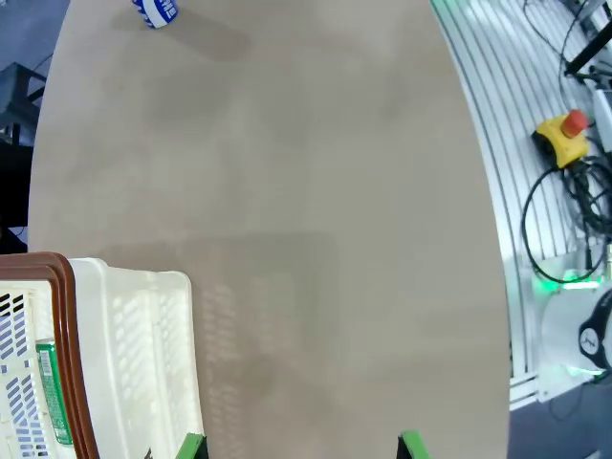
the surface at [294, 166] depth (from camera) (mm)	338
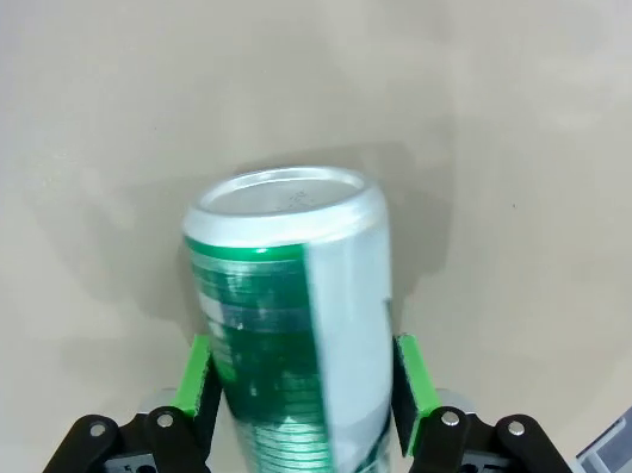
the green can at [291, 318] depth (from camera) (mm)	97
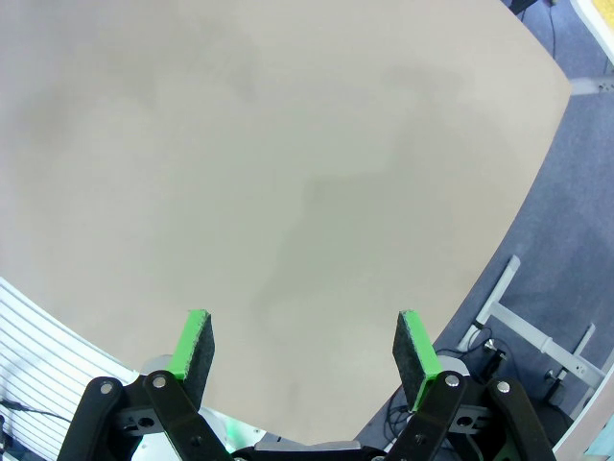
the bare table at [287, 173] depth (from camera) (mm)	313
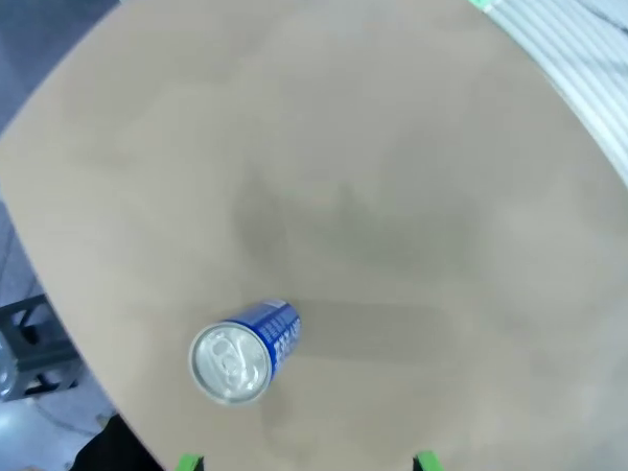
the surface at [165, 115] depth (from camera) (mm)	328
